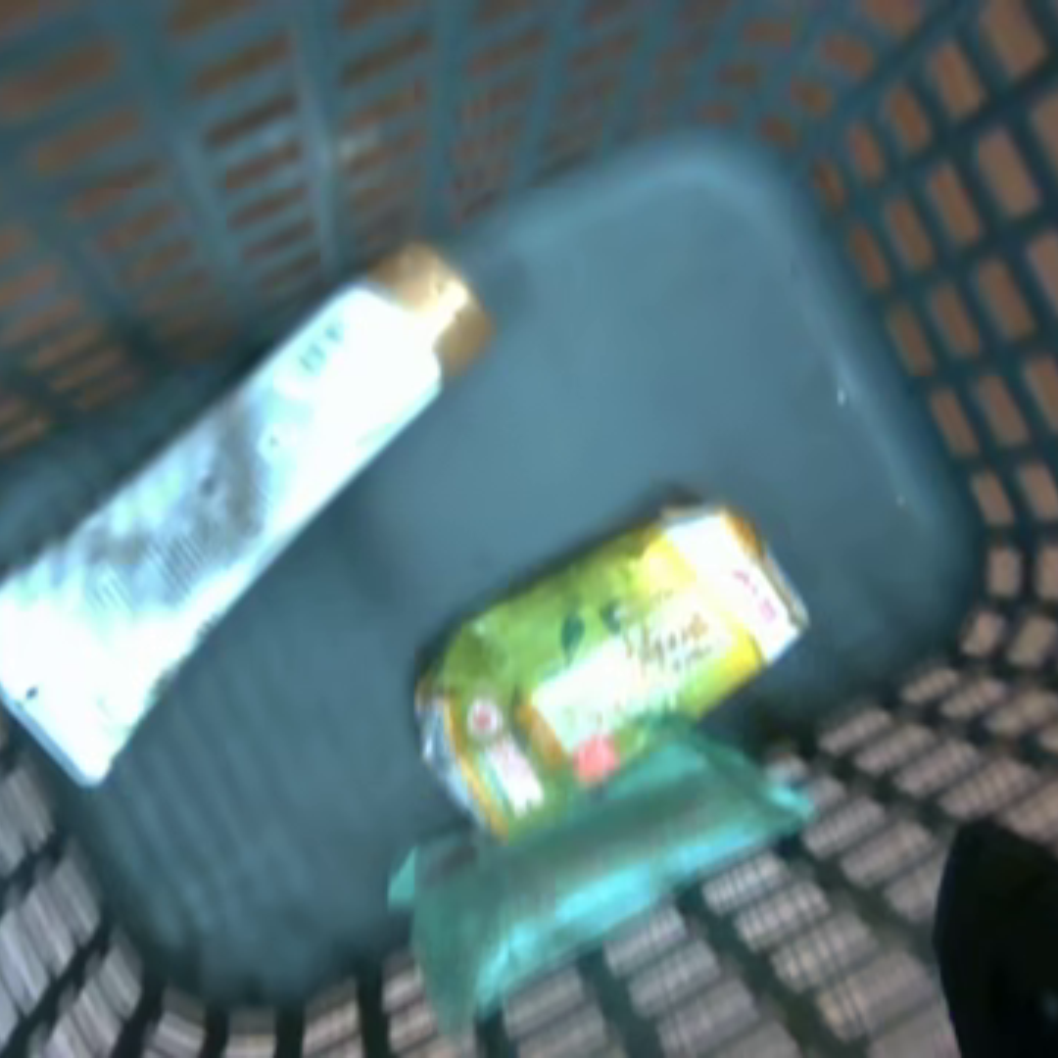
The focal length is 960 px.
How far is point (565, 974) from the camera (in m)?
0.29
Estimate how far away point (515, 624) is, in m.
0.35
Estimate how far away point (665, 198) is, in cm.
39.0
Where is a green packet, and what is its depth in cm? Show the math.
Position in the image: (612, 650)
Edges: (438, 771), (763, 543)
Size in the image = √((763 − 438)² + (771 − 543)²) = 397 px
Actual size ≈ 14.3 cm
Distance from the camera = focal length × actual size / size in the image = 960 × 14.3 / 397 = 34.6 cm
